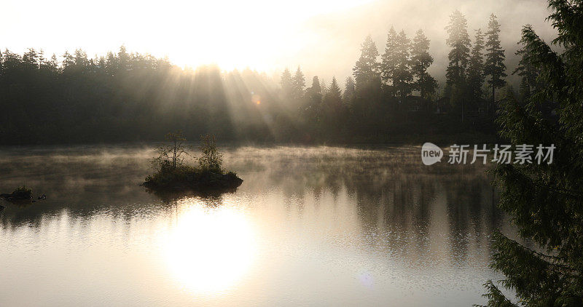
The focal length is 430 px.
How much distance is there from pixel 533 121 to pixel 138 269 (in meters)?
17.3

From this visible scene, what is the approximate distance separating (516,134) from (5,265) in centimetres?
2239

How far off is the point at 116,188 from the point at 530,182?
41.4 m

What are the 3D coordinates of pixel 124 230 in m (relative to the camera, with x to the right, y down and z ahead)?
(-10.56, 4.90, 27.41)

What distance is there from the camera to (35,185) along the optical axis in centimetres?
4688

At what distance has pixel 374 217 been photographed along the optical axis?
101 feet

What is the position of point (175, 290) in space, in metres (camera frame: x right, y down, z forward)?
(-4.78, 5.65, 17.88)

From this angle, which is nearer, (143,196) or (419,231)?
(419,231)

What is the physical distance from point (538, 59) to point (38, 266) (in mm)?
22102

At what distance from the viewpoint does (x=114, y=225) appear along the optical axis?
2898 cm

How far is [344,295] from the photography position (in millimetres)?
17281

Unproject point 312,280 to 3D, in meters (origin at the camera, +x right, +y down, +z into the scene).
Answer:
(0.94, 5.54, 18.92)

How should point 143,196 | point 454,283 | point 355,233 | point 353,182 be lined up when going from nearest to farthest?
point 454,283 → point 355,233 → point 143,196 → point 353,182

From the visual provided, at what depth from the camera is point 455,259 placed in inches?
836

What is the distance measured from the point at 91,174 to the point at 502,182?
5476cm

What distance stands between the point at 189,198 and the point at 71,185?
15.8m

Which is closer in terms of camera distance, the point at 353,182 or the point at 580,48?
the point at 580,48

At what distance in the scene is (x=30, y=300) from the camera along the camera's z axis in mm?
16812

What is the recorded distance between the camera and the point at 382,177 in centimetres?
5219

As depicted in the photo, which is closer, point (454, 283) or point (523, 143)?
point (523, 143)

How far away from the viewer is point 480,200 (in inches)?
1500

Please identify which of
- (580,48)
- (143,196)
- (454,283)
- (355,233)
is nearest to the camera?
(580,48)

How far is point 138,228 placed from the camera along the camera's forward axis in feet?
92.0
